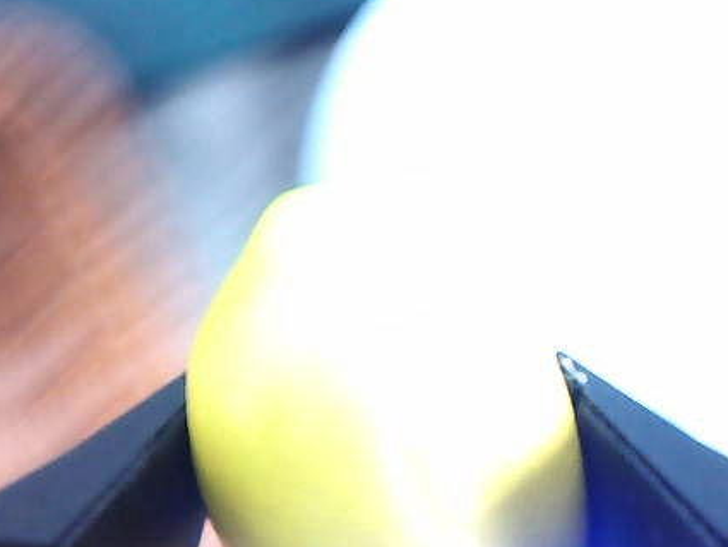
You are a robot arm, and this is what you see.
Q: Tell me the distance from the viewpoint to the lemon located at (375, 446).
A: 9.0 cm, roughly.
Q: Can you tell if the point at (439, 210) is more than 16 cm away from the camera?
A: No
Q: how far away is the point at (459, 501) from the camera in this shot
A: 9.2 cm from the camera.
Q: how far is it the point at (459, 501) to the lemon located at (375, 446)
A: My estimate is 1.2 cm.
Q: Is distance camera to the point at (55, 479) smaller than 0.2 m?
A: Yes
